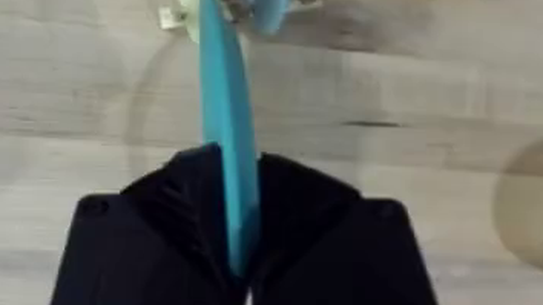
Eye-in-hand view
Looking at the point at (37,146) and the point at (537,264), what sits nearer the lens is the point at (37,146).
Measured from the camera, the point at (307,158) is 469 mm away.
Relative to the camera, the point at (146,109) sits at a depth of 441 mm.
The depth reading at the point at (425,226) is 496 mm.
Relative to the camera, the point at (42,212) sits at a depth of 441 mm.
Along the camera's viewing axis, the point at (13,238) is 441 mm out.
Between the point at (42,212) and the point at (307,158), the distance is 219 mm.
